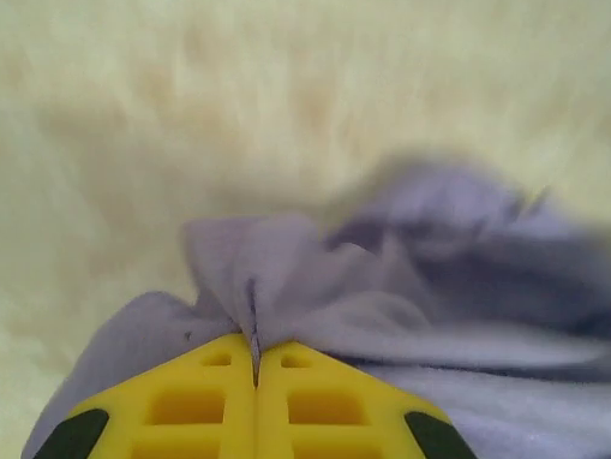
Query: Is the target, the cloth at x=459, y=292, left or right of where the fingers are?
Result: Right for the cloth at x=459, y=292.
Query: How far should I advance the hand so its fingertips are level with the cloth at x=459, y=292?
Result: 18.0cm more.
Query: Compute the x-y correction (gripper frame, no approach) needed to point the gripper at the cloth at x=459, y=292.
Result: It's 13.4cm right and 12.5cm down.
